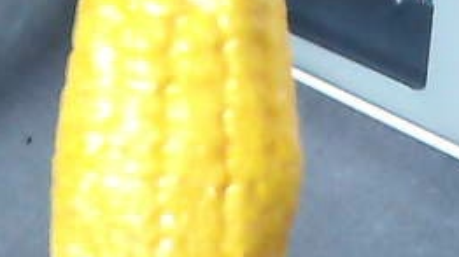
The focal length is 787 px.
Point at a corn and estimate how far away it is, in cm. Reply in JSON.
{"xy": [168, 138], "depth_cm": 9.8}
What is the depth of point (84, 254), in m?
0.101
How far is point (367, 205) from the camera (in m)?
0.440
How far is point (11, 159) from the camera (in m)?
0.504
